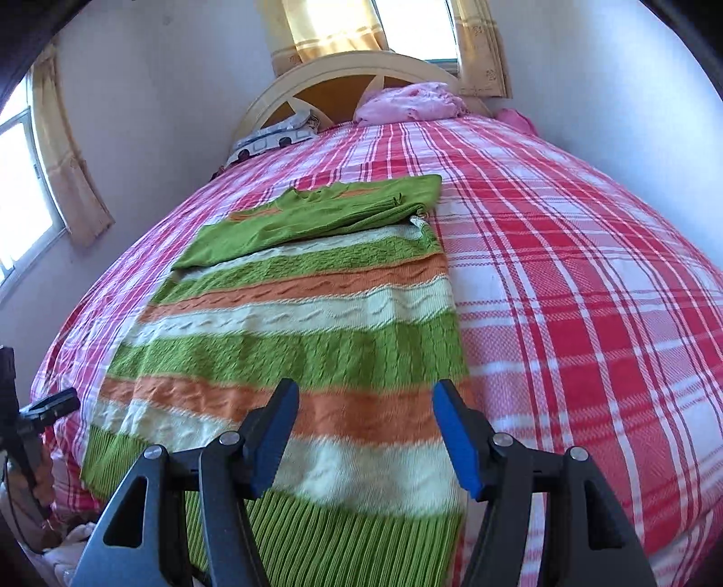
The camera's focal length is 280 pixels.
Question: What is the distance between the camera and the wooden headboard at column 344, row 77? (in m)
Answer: 1.311 m, roughly.

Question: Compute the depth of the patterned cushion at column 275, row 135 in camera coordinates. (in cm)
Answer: It's about 136.5 cm away.

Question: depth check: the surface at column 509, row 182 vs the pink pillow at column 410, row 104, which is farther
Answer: The pink pillow at column 410, row 104 is further away.

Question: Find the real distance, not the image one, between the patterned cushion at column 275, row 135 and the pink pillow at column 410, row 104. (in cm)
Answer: ~80.7 cm

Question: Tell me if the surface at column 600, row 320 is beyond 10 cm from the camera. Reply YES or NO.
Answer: YES

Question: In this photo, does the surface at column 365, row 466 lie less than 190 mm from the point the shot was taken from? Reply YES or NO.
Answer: YES

